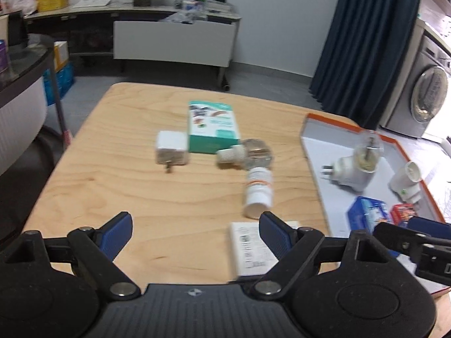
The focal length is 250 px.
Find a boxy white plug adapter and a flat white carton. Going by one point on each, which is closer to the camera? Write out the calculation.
Boxy white plug adapter: at (172, 150), depth ≈ 30.4 cm
Flat white carton: at (250, 247), depth ≈ 21.1 cm
Comparison: 21.1 < 30.4
Answer: flat white carton
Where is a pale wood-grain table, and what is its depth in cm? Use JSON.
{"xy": [132, 185], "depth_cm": 28.5}
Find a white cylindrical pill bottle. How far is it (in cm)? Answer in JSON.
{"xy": [258, 192], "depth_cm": 26.1}
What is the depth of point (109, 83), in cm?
131.9
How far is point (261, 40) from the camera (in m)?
1.550
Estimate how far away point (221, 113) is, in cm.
37.8
